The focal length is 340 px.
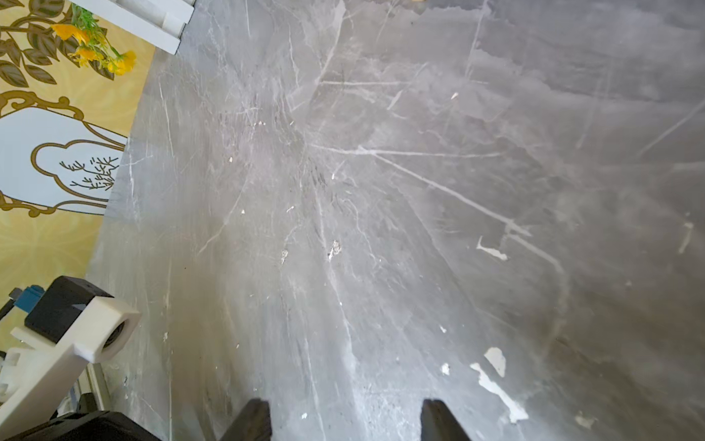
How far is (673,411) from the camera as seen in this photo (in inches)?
4.03

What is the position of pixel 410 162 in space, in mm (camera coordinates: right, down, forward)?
(29, -27, 171)

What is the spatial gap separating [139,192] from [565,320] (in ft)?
1.441

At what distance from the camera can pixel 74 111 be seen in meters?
0.447

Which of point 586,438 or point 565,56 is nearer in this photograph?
point 586,438

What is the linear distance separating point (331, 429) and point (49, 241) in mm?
549

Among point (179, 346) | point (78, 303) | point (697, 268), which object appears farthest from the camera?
point (179, 346)

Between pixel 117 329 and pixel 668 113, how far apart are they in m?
0.284

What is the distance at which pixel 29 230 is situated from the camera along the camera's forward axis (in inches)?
18.47

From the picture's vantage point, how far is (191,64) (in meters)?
0.366

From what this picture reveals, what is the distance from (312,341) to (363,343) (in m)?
0.036

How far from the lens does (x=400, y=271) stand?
165mm

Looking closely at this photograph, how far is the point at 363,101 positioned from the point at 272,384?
0.545 feet

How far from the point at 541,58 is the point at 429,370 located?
0.129 metres

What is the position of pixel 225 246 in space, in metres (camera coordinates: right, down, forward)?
(-0.100, 0.019, 0.263)

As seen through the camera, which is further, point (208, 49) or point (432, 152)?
point (208, 49)

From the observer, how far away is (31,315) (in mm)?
187

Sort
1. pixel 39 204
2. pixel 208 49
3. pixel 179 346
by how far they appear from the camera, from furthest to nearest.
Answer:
1. pixel 39 204
2. pixel 208 49
3. pixel 179 346

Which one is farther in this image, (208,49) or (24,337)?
(208,49)

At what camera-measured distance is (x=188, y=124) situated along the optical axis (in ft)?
1.132

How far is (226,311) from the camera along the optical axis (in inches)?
9.74

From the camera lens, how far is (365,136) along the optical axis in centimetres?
19.3

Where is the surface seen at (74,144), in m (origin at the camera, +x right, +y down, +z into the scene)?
(-0.389, -0.099, 0.460)
